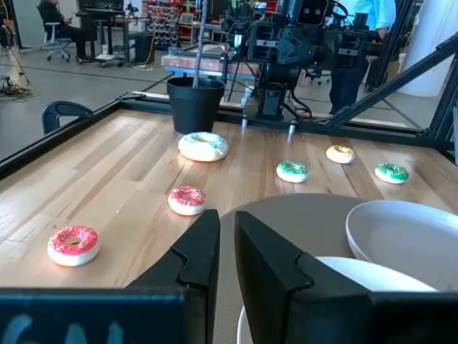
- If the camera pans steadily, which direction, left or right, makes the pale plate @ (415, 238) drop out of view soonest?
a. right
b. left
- b
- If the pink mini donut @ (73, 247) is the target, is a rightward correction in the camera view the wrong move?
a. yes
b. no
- a
